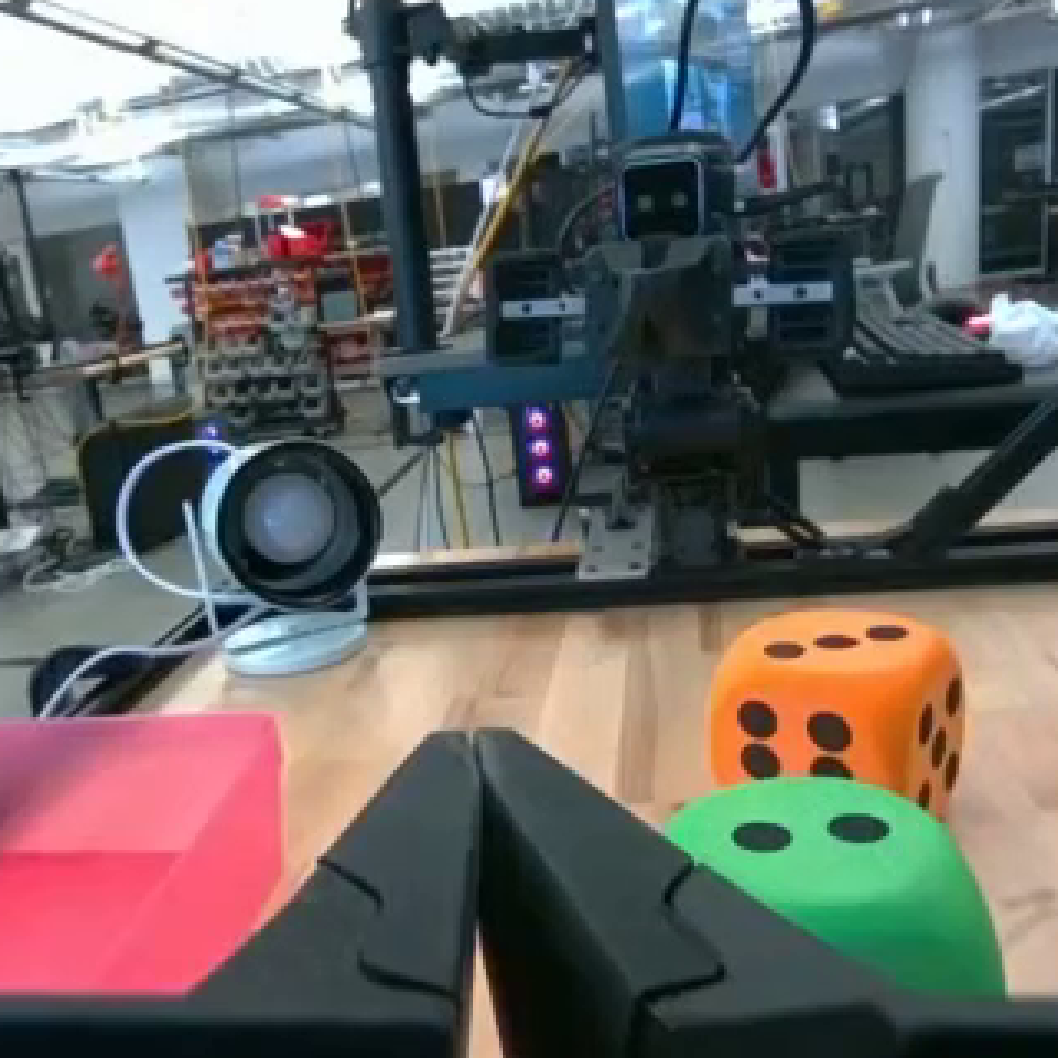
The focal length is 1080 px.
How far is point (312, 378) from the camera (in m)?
5.097
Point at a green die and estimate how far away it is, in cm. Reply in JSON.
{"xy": [834, 851], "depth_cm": 29.5}
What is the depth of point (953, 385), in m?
1.002
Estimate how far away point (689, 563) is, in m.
0.744
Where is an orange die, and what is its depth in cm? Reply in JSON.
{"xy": [841, 676], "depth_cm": 40.2}
